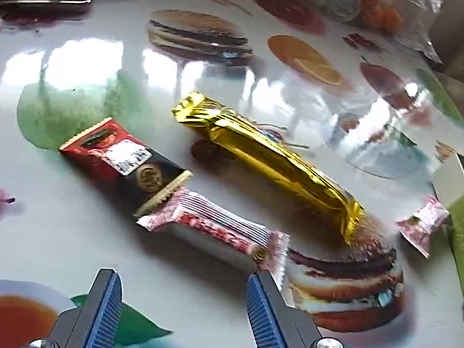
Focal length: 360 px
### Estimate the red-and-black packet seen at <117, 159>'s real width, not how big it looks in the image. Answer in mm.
29 mm

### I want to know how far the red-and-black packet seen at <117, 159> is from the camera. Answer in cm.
18 cm

